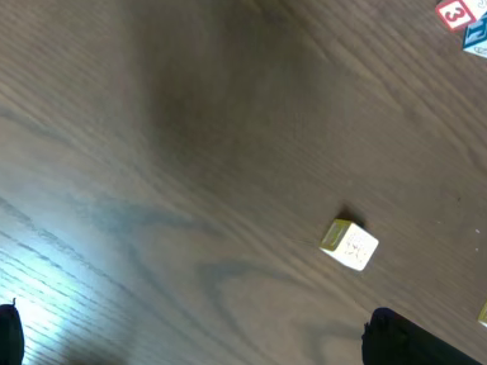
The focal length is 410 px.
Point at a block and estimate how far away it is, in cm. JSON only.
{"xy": [348, 243], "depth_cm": 34.0}
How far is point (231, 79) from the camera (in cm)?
35.2
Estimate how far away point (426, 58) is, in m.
0.39
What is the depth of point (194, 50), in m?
0.35
